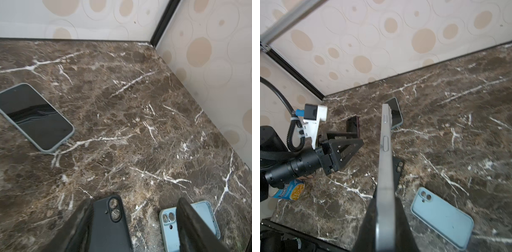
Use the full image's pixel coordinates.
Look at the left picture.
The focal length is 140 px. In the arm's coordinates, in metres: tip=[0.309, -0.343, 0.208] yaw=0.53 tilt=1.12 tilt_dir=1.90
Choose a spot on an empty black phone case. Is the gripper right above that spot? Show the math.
Empty black phone case: at (109, 223)
Spot straight below the gripper: (89, 223)
Error right in the image ~ 0.034 m
Error up in the image ~ 0.000 m
Image right, in the arm's axes = (cos(yaw), sin(yaw)) = (cos(0.53), sin(0.53)) = (0.863, 0.506)
Image up, in the arm's axes = (-sin(yaw), cos(yaw)) = (-0.506, 0.863)
Move = error right * image right + error up * image up = 0.034 * (0.863, 0.506) + 0.000 * (-0.506, 0.863) = (0.029, 0.017) m
Goal = tip + move = (0.309, -0.343) + (0.029, 0.017) = (0.338, -0.326) m
Length of the move = sqrt(0.029**2 + 0.017**2) = 0.034 m
Lined up (within 0.02 m)? 0.034 >= 0.02, so no
